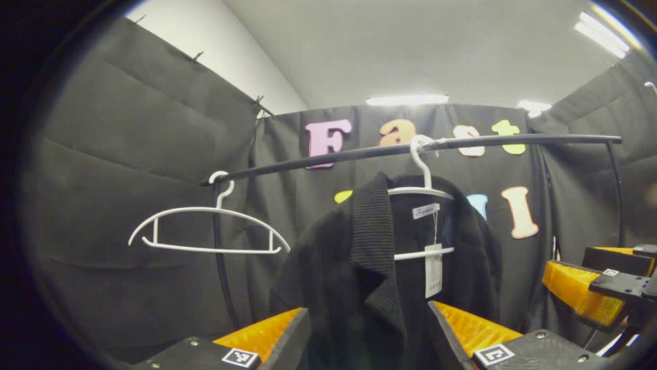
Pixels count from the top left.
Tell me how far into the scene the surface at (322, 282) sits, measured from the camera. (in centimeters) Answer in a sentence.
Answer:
From the viewpoint of this photo, the surface at (322, 282) is 20.7 centimeters away.
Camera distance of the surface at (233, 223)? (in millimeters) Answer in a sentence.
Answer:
Seen from the camera, the surface at (233, 223) lies at a depth of 1128 millimeters.
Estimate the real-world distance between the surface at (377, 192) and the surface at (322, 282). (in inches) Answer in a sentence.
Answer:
Measured in 3D, the distance from the surface at (377, 192) to the surface at (322, 282) is 5.0 inches.
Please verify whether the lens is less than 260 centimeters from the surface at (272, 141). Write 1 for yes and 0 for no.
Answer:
1
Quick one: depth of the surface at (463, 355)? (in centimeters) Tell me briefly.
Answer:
The surface at (463, 355) is at a depth of 5.7 centimeters.
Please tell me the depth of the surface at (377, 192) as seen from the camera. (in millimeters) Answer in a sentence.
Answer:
Along the camera's viewing axis, the surface at (377, 192) is 246 millimeters out.
